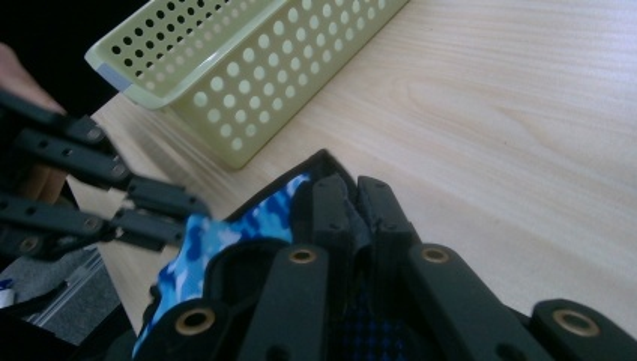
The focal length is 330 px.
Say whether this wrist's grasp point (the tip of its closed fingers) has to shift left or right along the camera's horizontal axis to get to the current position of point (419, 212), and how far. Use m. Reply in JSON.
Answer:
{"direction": "right", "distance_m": 0.050}

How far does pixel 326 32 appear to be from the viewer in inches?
10.13

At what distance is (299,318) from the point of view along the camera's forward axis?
0.174 feet

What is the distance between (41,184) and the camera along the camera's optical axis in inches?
6.49

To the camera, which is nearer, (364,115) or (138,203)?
(138,203)

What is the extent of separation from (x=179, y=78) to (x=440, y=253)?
39.4cm

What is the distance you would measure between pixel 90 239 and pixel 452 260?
0.150m

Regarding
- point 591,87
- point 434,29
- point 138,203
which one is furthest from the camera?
point 434,29

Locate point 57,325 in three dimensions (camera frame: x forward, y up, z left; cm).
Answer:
(112.0, -50.1, 89.8)

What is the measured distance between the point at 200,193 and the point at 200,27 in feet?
0.738

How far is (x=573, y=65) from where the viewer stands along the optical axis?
0.206 m

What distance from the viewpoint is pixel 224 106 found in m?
0.226

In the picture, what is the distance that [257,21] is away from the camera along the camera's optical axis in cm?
21.4

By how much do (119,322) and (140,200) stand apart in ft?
1.231

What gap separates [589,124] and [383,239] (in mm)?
178

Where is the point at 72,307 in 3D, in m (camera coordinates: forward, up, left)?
(1.139, -0.447, 0.861)

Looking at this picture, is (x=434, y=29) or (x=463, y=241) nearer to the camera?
(x=463, y=241)

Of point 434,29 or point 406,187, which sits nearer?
point 406,187

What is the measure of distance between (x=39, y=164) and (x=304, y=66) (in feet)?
0.591

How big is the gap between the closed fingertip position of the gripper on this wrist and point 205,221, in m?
0.067

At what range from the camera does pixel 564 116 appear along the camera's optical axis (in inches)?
7.45

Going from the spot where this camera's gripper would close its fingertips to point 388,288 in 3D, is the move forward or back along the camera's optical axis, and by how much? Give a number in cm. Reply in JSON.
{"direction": "back", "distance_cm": 3.6}

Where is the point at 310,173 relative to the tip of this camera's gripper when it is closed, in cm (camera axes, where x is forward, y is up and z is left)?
(2.0, 0.9, 1.2)

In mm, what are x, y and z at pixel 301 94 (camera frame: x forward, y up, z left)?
(269, 71, 14)

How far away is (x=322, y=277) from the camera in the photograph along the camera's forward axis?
0.063 meters

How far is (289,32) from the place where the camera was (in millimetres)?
234

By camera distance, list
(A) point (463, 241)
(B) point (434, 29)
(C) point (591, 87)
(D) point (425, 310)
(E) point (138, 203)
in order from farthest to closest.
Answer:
(B) point (434, 29) → (C) point (591, 87) → (A) point (463, 241) → (E) point (138, 203) → (D) point (425, 310)
